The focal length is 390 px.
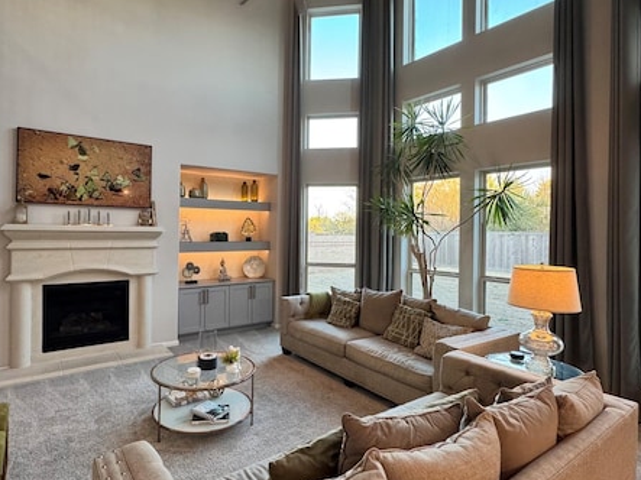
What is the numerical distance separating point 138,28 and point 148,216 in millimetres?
2401

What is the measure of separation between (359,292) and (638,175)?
8.88ft

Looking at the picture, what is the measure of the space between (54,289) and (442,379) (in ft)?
13.3

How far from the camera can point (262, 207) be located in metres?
6.13

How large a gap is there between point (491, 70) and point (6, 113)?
5493 millimetres

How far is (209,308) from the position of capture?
17.6ft

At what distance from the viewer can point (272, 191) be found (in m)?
6.21

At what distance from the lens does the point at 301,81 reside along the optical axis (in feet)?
20.0

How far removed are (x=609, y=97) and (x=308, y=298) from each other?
348 cm

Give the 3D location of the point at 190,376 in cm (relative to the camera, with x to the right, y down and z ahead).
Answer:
(-102, 105, 291)

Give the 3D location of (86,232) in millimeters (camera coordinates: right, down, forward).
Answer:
(-2686, -96, 4128)

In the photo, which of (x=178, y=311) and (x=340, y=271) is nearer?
(x=178, y=311)

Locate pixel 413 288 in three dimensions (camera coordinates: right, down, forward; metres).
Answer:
(1.29, 0.69, 5.84)

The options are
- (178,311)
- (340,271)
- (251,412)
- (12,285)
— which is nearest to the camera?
(251,412)

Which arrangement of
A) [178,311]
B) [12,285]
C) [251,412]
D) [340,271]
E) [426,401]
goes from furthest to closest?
1. [340,271]
2. [178,311]
3. [12,285]
4. [251,412]
5. [426,401]

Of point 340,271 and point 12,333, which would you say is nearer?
point 12,333

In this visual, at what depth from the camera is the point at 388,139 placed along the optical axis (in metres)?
5.65

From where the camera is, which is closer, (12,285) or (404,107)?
(12,285)

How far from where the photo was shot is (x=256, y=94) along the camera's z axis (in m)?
5.86

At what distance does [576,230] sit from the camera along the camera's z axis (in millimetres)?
3941

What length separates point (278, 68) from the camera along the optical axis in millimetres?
6126

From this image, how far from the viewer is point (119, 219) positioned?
14.9 ft

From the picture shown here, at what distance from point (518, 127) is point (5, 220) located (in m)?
5.68
